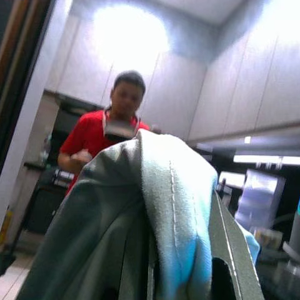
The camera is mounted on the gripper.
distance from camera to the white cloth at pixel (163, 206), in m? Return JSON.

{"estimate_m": 0.072}

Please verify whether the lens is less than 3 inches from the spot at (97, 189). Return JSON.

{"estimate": false}

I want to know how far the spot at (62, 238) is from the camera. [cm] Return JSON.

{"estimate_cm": 9.6}

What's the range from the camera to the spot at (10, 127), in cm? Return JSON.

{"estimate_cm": 91.4}

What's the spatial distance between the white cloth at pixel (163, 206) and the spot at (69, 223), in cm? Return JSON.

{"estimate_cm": 4.5}

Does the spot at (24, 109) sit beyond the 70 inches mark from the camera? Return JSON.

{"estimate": false}

